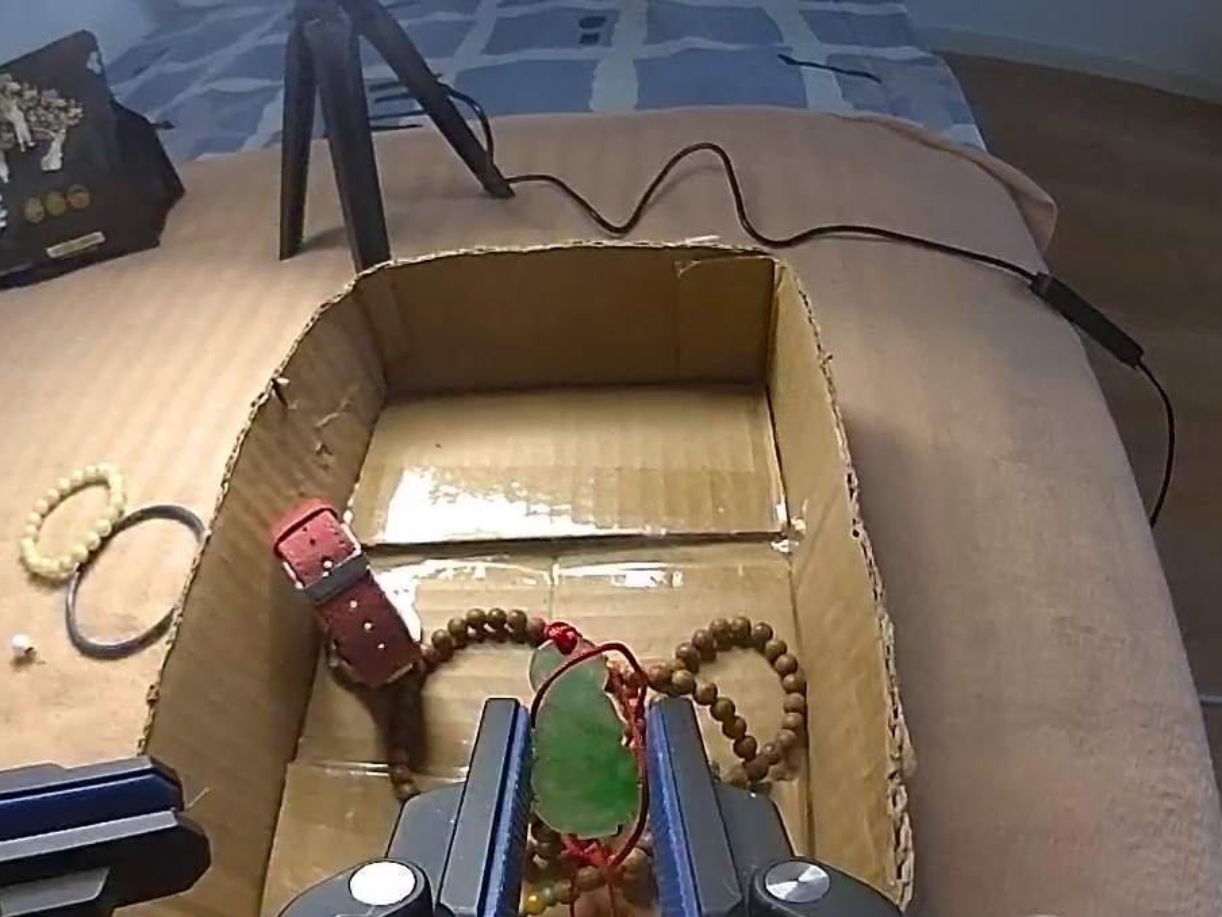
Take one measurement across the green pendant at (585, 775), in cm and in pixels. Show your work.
True size ≈ 2.8 cm
Opposite edges: (582, 665), (587, 838)
Apparent size = √((587 − 582)² + (838 − 665)²) = 173 px
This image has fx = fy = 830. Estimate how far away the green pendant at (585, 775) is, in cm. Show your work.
Depth = focal length × true size ÷ apparent size = 830 × 2.8 ÷ 173 = 13.4 cm
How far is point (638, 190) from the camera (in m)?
0.433
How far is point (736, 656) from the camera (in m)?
0.247
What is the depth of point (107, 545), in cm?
31.1
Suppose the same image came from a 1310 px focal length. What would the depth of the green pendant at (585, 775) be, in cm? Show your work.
Depth = focal length × true size ÷ apparent size = 1310 × 2.8 ÷ 173 = 21.2 cm
